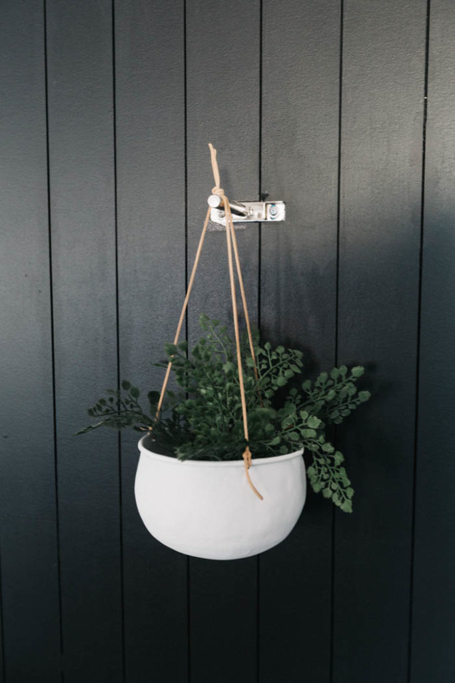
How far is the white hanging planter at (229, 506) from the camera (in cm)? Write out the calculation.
Edge pixels: (134, 497), (306, 497)
True size ≈ 27.2 cm
Size in the image = 306 − 134 = 172 px
Focal length ≈ 560 px
Distance = focal length × true size ÷ size in the image = 560 × 27.2 ÷ 172 = 88.6 cm
